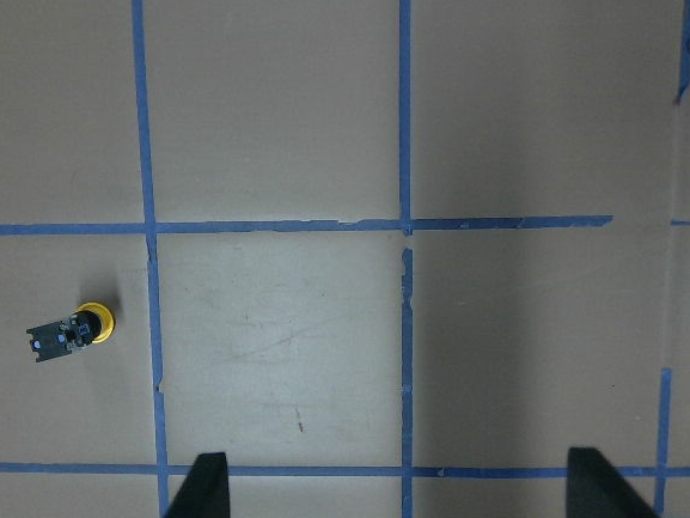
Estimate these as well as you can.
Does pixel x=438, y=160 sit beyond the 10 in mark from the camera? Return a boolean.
true

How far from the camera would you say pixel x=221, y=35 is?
19.8 in

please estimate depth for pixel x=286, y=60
19.8 in

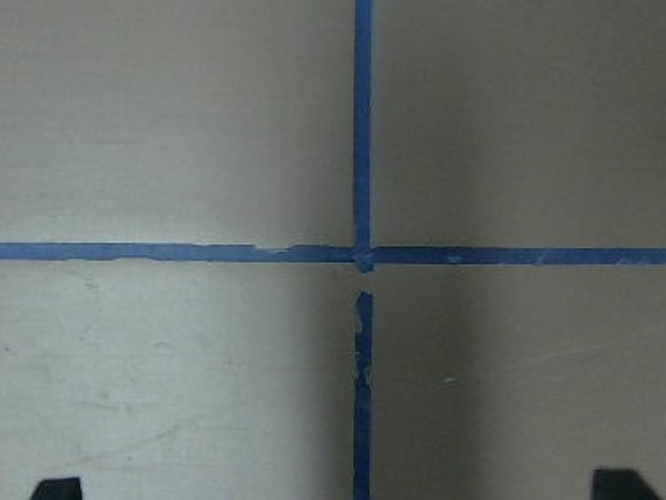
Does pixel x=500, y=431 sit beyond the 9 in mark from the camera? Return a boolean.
true

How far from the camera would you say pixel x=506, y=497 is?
20.4 in

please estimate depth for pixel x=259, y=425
19.6 in

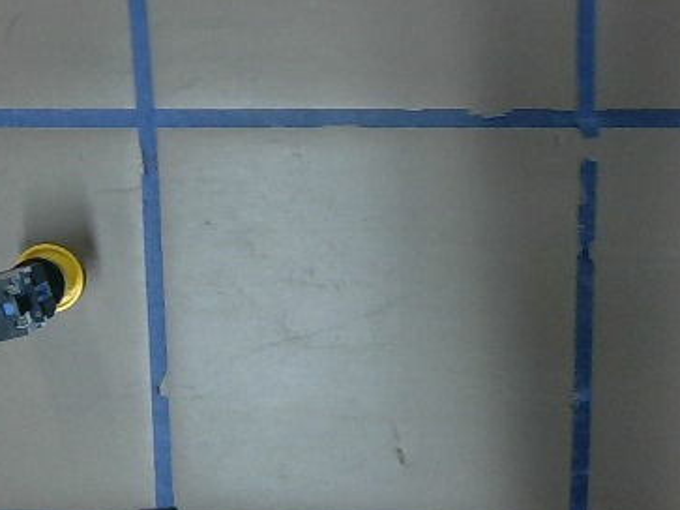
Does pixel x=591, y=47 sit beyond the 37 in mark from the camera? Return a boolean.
false

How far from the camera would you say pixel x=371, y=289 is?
19.3 in

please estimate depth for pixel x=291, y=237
19.2 in

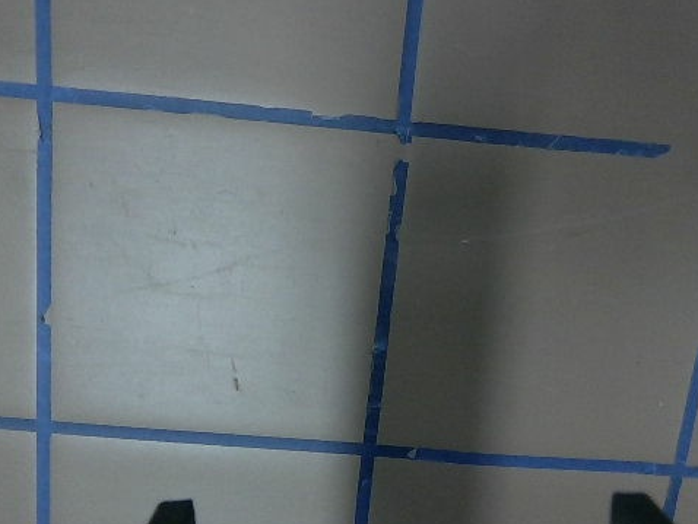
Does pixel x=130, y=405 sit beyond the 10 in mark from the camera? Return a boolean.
true

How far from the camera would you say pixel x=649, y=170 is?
18.7 in

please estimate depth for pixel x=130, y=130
18.0 in

